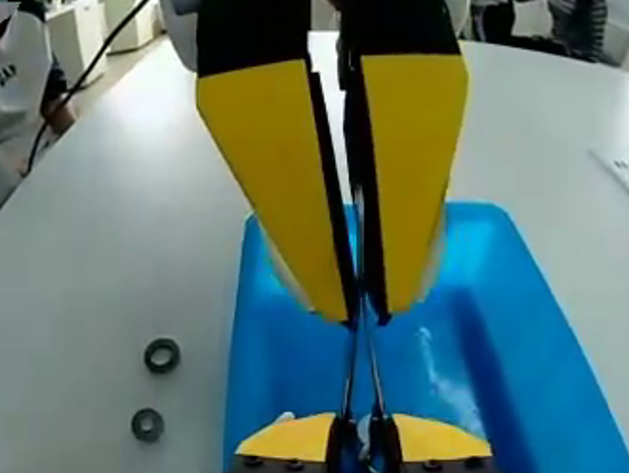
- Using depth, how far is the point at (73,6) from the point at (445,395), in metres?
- Estimated: 3.501 m.
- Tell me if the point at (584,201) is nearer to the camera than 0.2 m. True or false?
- false
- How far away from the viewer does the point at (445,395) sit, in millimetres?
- About 160 mm.
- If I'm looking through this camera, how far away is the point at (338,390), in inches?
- The camera is 6.5 in from the point at (338,390).
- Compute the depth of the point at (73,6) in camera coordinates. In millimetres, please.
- 2366 mm from the camera.
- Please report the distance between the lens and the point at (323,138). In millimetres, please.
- Its depth is about 69 mm.
